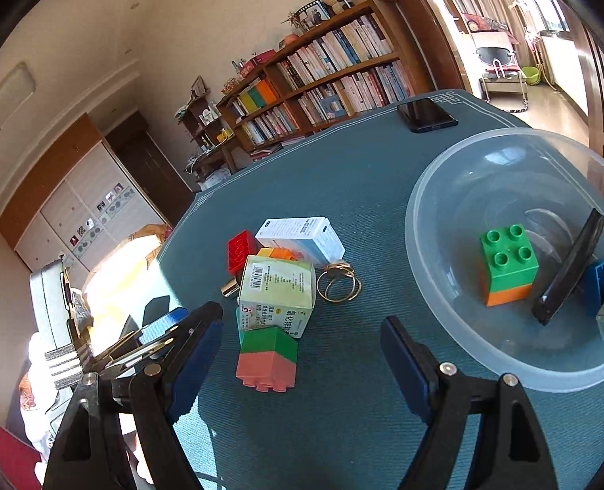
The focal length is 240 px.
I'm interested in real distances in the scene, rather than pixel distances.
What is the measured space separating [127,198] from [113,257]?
2.314m

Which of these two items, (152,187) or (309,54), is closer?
(309,54)

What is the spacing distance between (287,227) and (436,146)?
22.2 centimetres

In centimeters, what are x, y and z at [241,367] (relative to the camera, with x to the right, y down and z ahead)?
(-4.2, 8.6, 15.2)

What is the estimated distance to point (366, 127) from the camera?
0.424 meters

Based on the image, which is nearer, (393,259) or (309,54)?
(393,259)

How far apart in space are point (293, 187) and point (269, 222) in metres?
0.158

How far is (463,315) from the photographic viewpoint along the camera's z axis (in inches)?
4.74

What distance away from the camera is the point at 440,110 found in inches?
12.59

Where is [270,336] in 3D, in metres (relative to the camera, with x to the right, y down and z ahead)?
(-0.022, 0.064, 0.161)

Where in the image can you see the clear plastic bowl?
(431, 222)

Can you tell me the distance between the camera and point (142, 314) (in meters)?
0.362

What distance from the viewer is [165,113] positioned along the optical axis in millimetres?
2931

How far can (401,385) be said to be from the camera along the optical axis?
0.253ft

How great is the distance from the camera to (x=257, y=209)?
1.297 feet

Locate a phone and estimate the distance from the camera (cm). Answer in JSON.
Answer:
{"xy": [427, 115], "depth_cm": 32.3}

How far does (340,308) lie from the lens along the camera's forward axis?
183 mm

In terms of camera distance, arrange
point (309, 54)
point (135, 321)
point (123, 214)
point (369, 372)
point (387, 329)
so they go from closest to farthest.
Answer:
point (387, 329)
point (369, 372)
point (135, 321)
point (309, 54)
point (123, 214)

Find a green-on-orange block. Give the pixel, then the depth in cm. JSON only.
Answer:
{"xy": [509, 261], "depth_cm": 9.4}

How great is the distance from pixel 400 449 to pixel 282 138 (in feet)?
5.810

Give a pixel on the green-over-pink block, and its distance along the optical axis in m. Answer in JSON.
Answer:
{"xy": [269, 358], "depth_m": 0.148}
